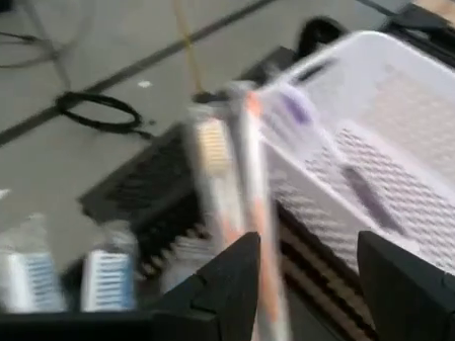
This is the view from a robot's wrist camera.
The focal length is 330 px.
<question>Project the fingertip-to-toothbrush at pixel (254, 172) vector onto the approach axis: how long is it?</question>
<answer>0.062 meters.</answer>
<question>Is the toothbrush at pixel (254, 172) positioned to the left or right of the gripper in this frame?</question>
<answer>Left.</answer>
